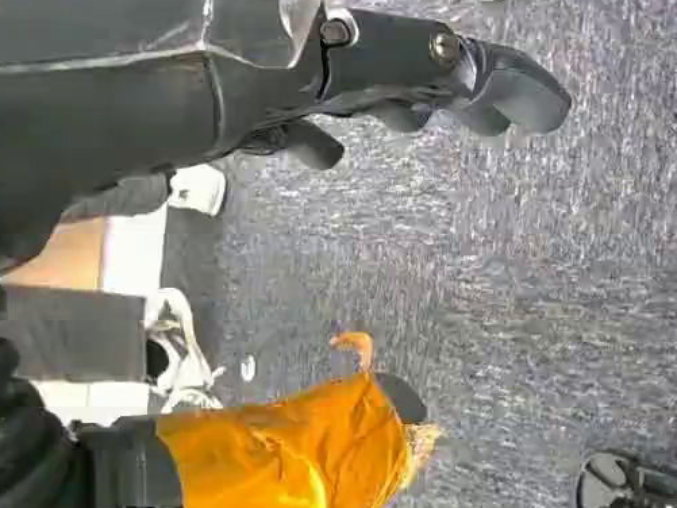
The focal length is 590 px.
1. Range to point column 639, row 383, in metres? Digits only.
0.520
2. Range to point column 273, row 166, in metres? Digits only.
1.022
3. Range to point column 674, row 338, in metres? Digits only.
0.499
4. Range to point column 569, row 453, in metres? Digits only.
0.569
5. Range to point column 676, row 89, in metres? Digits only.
0.517
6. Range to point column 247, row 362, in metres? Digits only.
1.032
